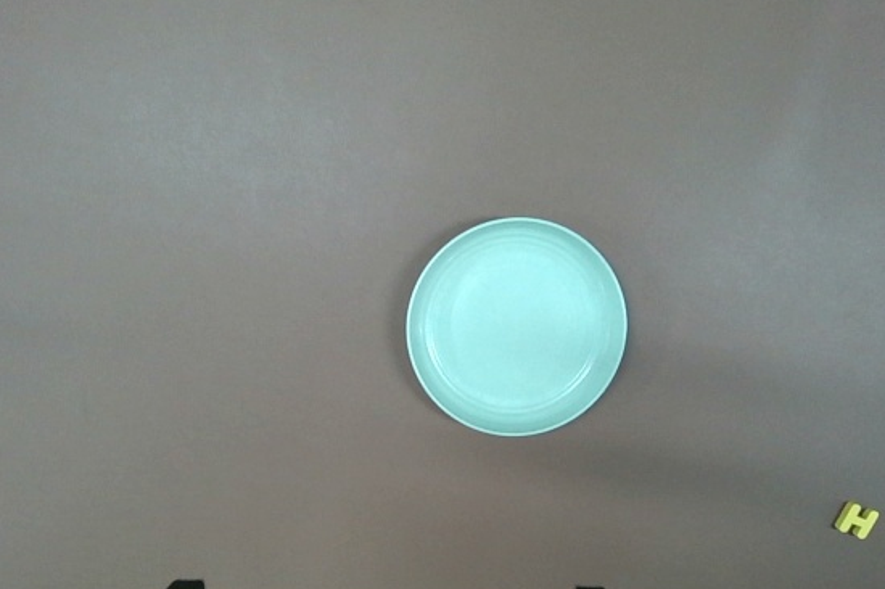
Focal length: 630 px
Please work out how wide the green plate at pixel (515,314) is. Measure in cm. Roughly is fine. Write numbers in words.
twenty centimetres
